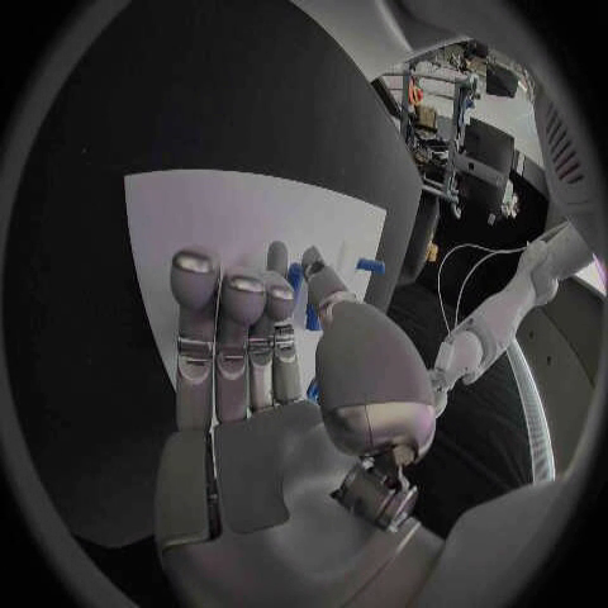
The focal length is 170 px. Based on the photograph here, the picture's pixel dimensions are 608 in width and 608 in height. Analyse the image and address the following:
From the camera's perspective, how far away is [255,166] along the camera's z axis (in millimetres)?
108

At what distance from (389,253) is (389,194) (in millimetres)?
166

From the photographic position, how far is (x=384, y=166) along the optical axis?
23.5cm

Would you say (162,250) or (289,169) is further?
(289,169)

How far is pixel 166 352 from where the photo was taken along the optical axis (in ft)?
0.351

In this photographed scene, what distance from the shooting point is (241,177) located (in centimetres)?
10.3

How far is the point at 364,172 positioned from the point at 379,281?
29.1 centimetres

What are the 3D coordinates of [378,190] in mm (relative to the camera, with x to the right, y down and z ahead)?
(136, -154, 249)

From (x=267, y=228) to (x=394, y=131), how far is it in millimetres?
295

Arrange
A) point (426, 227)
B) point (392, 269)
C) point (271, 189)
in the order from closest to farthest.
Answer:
point (271, 189), point (392, 269), point (426, 227)

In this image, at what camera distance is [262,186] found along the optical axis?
0.384 feet

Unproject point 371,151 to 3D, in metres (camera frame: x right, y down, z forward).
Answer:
(0.106, -0.177, 0.197)

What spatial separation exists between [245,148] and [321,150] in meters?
0.082

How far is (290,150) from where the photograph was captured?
121 millimetres

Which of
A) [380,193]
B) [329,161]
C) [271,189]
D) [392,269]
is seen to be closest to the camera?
[271,189]

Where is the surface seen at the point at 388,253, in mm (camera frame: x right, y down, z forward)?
(241, -106, 414)

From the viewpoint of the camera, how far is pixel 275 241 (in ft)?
0.475

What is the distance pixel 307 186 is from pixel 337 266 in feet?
0.351

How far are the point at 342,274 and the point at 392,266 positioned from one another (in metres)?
0.353

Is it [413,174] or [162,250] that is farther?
[413,174]

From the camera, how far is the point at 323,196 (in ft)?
0.539

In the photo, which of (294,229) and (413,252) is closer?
(294,229)

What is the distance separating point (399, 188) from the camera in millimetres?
316
